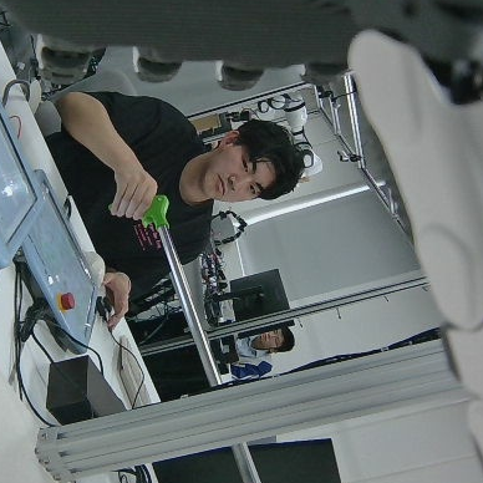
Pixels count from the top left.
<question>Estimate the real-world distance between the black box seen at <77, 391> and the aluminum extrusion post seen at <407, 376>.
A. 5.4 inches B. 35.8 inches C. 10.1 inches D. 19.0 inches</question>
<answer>D</answer>
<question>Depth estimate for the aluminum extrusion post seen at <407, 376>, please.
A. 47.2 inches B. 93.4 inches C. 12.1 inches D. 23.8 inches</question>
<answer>D</answer>
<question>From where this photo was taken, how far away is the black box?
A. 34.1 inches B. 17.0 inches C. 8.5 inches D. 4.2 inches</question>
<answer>A</answer>
